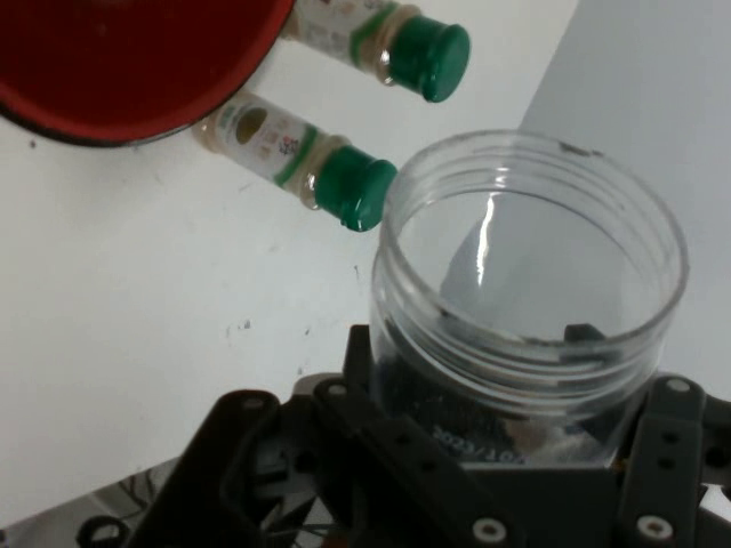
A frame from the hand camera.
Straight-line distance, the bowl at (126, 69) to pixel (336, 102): twenty-one centimetres.
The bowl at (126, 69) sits twenty-five centimetres from the camera.
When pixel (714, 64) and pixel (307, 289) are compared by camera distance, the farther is pixel (714, 64).
